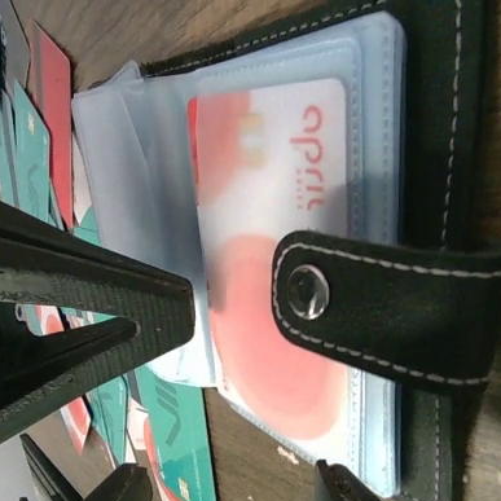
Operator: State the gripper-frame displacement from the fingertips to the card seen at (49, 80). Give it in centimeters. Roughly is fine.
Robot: 8 centimetres left, 7 centimetres up, 18 centimetres forward
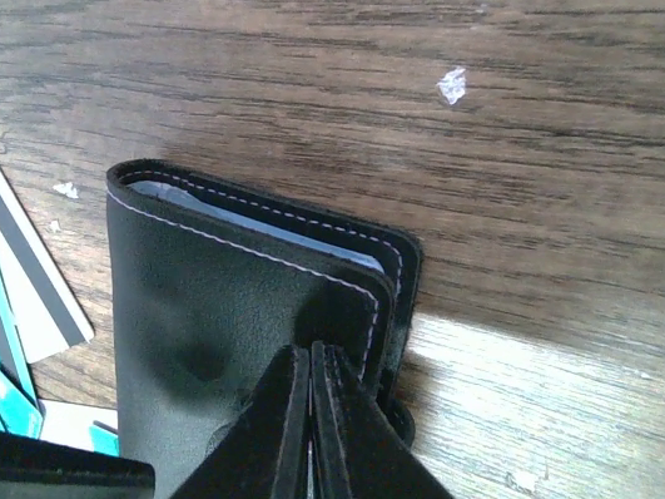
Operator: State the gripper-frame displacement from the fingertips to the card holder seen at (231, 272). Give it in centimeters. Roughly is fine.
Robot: 2 centimetres left, 2 centimetres up, 1 centimetre forward
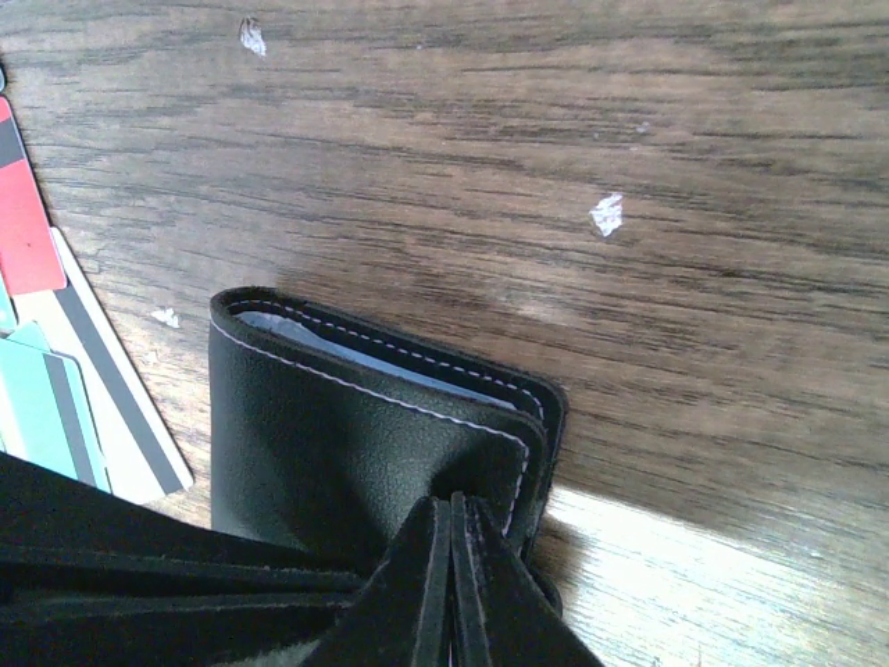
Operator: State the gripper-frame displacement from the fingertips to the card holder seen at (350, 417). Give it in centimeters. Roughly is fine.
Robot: 2 centimetres left, 2 centimetres up, 1 centimetre forward
